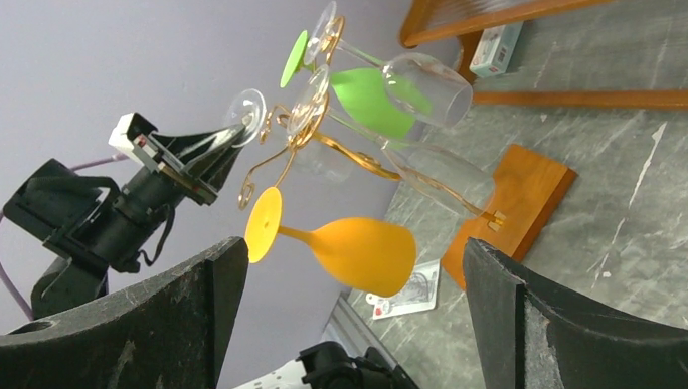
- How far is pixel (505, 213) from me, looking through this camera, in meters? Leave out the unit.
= 0.578
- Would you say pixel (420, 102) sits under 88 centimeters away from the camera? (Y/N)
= Y
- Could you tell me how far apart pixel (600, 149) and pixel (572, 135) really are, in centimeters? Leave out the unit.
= 5.4
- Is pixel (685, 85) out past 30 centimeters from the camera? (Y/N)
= Y
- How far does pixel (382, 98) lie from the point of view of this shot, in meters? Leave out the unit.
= 0.556
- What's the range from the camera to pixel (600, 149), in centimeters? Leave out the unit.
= 50.3
